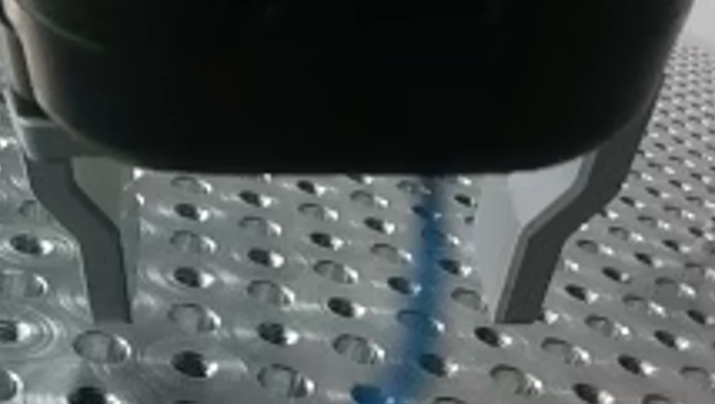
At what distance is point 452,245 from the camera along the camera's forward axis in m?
0.226

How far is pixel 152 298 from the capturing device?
164 mm

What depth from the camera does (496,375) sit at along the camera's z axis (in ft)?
0.583

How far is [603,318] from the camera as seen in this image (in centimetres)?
21.3

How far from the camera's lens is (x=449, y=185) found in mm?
263

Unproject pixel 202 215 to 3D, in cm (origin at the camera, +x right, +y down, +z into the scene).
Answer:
(-3.1, 0.3, 20.2)

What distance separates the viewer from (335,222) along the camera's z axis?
0.715ft

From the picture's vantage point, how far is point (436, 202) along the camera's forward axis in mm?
248

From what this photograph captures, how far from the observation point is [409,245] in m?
0.218

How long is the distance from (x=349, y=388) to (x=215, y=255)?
42mm

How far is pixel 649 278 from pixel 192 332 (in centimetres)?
12.5

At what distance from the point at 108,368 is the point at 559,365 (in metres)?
0.085

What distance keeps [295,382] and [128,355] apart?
0.026 m

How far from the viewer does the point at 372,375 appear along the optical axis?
0.163 meters

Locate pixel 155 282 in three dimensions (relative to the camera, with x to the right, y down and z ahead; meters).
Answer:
(-0.034, 0.014, 0.170)

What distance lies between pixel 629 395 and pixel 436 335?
3.5 cm

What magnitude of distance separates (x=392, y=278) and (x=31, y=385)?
86mm

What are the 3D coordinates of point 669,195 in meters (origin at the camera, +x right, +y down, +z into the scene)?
(0.092, -0.002, 0.316)
